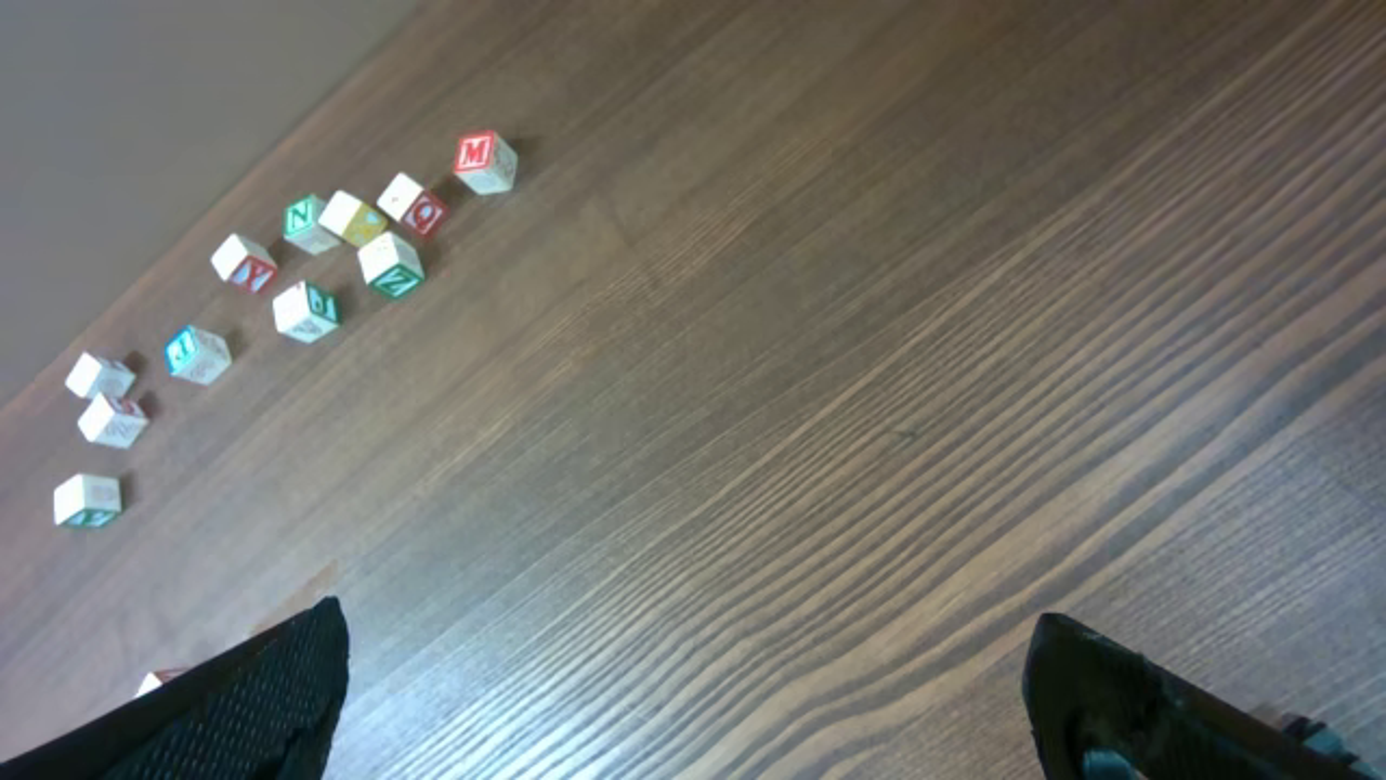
I need the width of the numbered block near x=488, y=161. I need it in cm. No need to be exact. Tell me briefly. -> Close to 4 centimetres.
Is the numbered block near x=488, y=161 or is the pale wooden cube near x=98, y=375 the farther one from the camera? Tell me briefly. -> The pale wooden cube, I'd say.
The pale wooden cube near x=98, y=375 from the numbered block near x=488, y=161, distance in cm? No need to be exact. Tell me briefly. -> Just about 37 centimetres.
